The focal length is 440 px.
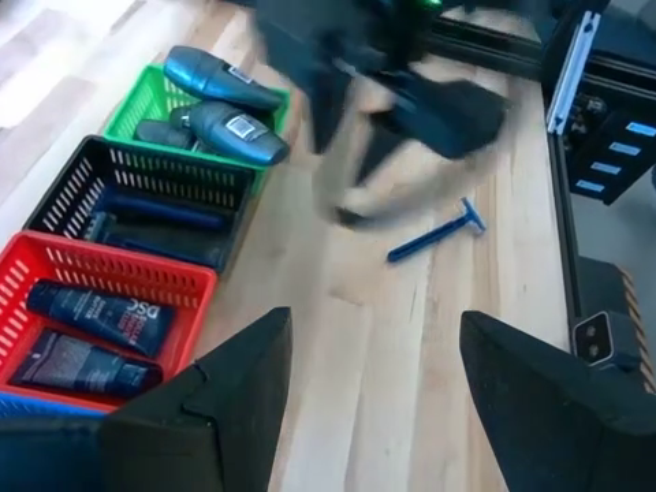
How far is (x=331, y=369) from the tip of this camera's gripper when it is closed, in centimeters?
30.1

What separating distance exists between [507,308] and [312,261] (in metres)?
0.209

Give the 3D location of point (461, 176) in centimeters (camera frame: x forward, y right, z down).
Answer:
(55.2, 16.7, -8.7)

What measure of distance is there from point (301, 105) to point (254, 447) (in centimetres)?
58.0

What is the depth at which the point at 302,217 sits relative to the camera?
1.607 feet

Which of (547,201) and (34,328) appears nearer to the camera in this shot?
(34,328)

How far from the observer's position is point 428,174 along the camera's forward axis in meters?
0.553

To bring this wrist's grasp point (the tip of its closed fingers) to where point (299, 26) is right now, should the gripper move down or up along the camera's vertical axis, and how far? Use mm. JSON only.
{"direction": "up", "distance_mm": 156}

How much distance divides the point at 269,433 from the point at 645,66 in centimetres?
84.0

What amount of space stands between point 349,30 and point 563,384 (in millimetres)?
251

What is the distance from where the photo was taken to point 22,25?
0.584 meters

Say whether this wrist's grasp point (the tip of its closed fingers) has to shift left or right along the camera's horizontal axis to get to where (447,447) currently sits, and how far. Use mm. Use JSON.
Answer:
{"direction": "right", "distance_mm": 90}

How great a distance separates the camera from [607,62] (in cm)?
66.3

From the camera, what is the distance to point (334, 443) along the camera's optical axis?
360 mm

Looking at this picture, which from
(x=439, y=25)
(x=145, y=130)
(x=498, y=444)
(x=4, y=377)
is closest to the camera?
(x=498, y=444)

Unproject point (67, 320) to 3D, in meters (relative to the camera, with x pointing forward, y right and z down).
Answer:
(0.362, -0.212, 0.061)

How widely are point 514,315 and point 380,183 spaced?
213 millimetres

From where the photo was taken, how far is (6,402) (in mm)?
289

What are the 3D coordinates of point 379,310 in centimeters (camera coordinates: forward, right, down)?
(43.9, 5.1, 6.5)

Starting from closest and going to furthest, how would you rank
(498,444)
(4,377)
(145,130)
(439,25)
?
(498,444) → (4,377) → (145,130) → (439,25)

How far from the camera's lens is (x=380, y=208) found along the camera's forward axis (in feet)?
1.687

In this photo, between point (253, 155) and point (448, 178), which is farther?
point (448, 178)

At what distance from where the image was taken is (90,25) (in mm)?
615

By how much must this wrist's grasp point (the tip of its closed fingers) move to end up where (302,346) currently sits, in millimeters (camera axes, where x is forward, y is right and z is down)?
(291, -35, 70)

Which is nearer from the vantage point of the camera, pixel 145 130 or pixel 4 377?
pixel 4 377

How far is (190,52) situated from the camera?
46.2 cm

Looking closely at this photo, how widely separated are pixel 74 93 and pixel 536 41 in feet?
2.021
